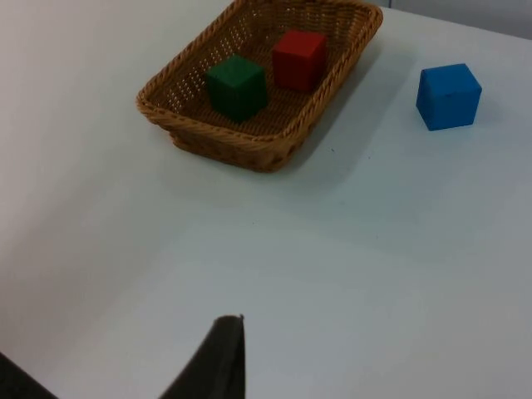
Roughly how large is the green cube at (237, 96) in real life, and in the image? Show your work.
Physical size ≈ 7.7 cm
Endpoints: (232, 56), (241, 122)
Apparent size = √((241 − 232)² + (122 − 56)²) = 67 px
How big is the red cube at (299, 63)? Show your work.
Physical size ≈ 7.0 cm
Endpoints: (299, 31), (299, 90)
Apparent size = 90 − 31 = 59 px
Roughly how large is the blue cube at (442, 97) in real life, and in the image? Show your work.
Physical size ≈ 7.0 cm
Endpoints: (417, 101), (481, 92)
Apparent size = √((481 − 417)² + (101 − 92)²) = 65 px
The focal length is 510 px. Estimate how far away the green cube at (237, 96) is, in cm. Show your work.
Distance from the camera = focal length × physical size ÷ apparent size = 510 × 7.7 ÷ 67 = 58.6 cm
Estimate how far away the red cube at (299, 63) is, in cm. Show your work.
Distance from the camera = focal length × physical size ÷ apparent size = 510 × 7.0 ÷ 59 = 60.5 cm
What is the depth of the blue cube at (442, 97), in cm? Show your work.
Distance from the camera = focal length × physical size ÷ apparent size = 510 × 7.0 ÷ 65 = 54.9 cm
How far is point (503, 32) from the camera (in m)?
0.71
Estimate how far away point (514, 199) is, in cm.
49.5
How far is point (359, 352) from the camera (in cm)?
40.7
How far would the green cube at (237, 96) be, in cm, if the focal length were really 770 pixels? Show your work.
Distance from the camera = focal length × physical size ÷ apparent size = 770 × 7.7 ÷ 67 = 88.5 cm
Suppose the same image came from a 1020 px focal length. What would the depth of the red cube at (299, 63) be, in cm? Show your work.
Distance from the camera = focal length × physical size ÷ apparent size = 1020 × 7.0 ÷ 59 = 121.0 cm
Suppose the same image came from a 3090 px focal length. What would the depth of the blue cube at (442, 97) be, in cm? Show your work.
Distance from the camera = focal length × physical size ÷ apparent size = 3090 × 7.0 ÷ 65 = 332.8 cm
